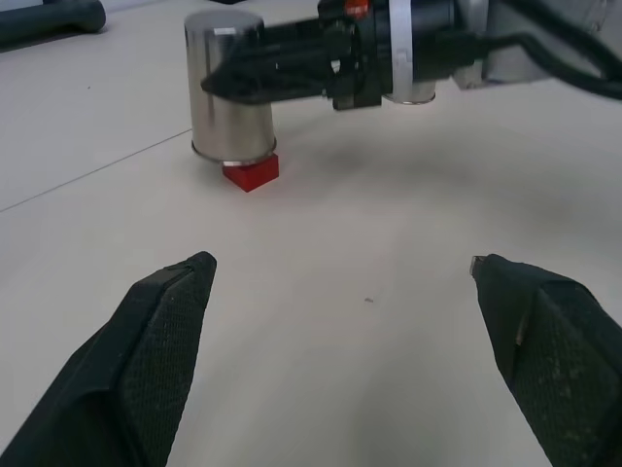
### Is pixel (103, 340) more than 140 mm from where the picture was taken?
No.

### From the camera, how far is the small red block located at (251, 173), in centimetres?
Estimated at 27.5 cm.

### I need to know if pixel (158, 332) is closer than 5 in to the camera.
Yes.

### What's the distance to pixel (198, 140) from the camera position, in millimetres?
Around 265 mm.

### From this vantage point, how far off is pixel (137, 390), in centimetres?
6.1 cm or so.

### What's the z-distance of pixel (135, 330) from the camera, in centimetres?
Somewhere near 6.4 cm.

